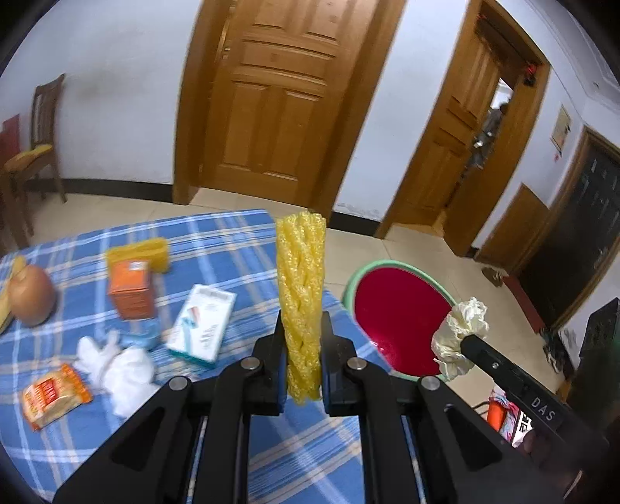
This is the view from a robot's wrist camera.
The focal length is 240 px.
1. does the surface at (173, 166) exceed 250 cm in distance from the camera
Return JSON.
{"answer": false}
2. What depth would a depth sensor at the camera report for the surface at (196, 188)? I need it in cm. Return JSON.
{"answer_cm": 141.6}
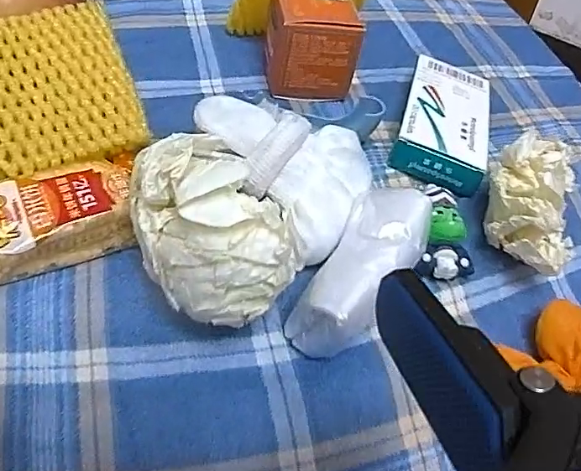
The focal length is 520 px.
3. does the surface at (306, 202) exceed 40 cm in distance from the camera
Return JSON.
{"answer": false}
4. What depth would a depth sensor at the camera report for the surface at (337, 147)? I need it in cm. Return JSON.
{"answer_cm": 22.2}
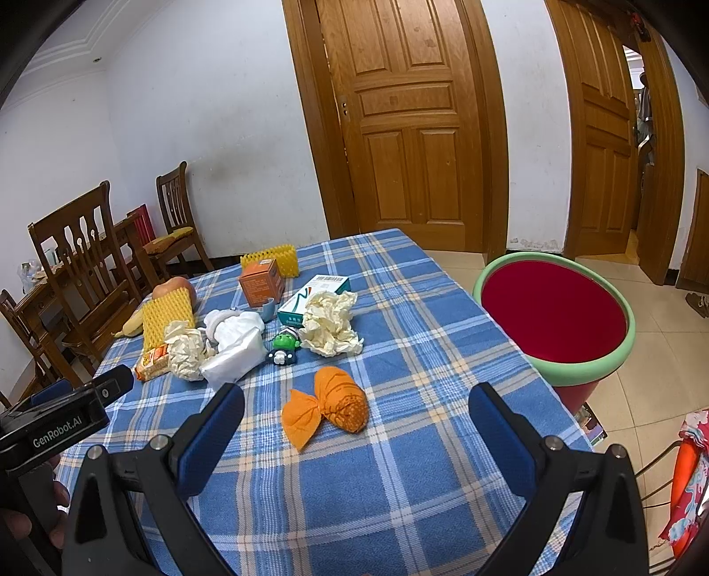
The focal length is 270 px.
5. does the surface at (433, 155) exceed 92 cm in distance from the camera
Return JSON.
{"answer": true}
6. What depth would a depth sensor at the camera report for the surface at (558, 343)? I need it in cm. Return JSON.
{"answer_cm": 41.1}
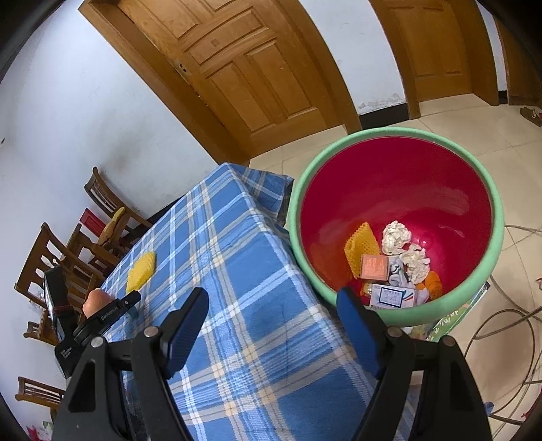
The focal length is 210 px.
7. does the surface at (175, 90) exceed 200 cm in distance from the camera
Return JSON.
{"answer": false}
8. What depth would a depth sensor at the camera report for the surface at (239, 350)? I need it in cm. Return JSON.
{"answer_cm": 15.4}
